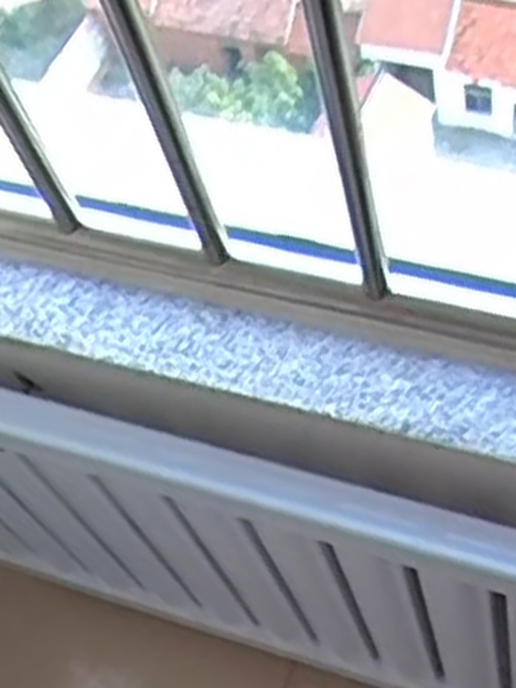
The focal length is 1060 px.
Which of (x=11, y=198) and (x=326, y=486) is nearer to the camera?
(x=326, y=486)

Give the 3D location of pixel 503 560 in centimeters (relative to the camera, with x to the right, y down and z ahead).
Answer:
(19.5, 17.3, 81.8)

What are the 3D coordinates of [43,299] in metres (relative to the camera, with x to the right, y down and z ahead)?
(-0.191, -0.037, 1.003)

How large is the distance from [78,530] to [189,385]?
0.432 m

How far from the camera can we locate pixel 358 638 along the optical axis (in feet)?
4.055

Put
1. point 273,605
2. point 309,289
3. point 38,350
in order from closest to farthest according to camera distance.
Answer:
point 309,289 < point 38,350 < point 273,605

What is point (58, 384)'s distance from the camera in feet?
3.487

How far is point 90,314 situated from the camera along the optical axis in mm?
985

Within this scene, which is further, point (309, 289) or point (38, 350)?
point (38, 350)

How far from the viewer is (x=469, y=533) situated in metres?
0.838

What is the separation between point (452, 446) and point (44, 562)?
2.573ft

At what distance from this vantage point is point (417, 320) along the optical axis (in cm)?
78.5

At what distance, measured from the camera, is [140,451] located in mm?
952

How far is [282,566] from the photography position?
44.07 inches

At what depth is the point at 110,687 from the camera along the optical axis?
7.974ft

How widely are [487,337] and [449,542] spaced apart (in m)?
0.178

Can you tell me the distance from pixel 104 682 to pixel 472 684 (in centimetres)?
137.5

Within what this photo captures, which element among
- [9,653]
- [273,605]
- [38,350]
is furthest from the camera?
[9,653]

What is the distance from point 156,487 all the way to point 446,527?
0.978 feet

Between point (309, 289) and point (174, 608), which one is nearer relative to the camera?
point (309, 289)

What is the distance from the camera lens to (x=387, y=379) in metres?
0.882

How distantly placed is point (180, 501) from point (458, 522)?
0.962 ft

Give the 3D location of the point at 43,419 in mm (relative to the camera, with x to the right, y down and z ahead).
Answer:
(-196, 72, 1010)
